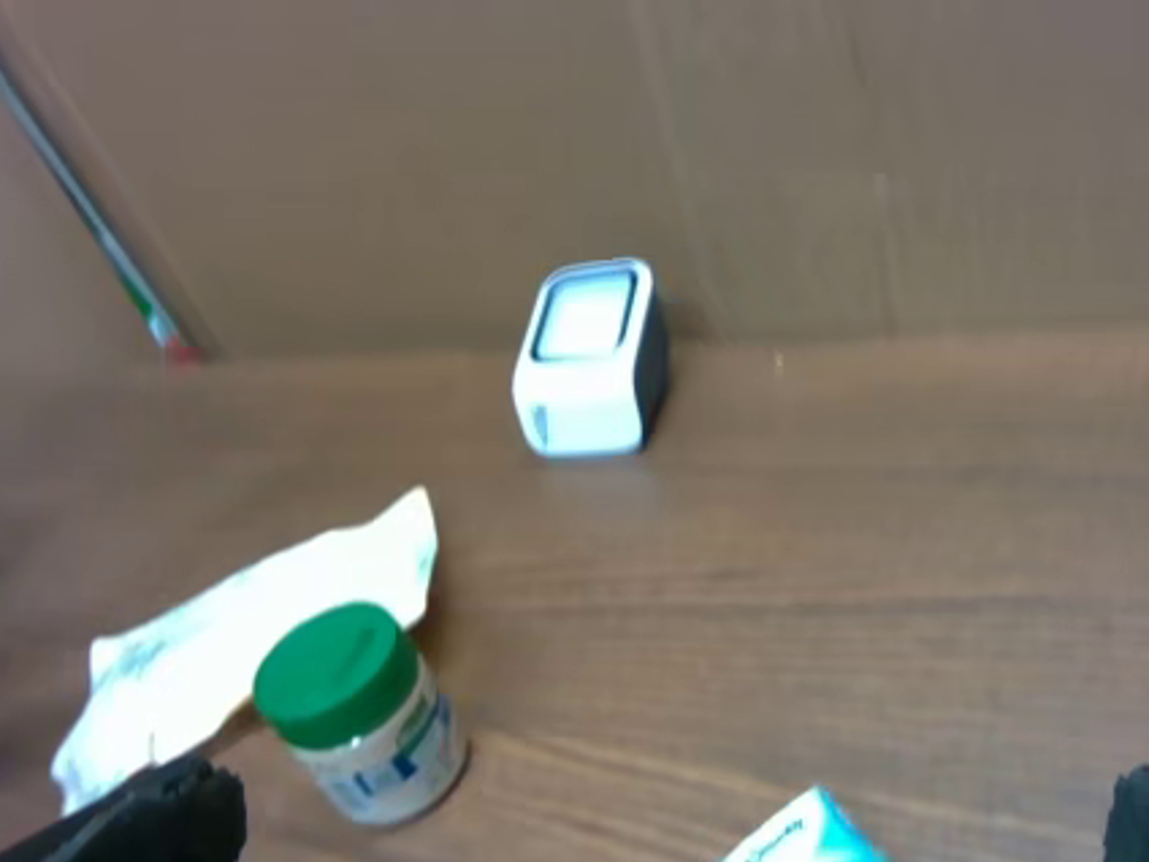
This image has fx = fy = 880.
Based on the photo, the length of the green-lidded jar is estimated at 10 cm.
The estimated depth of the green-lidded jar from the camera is 36 cm.
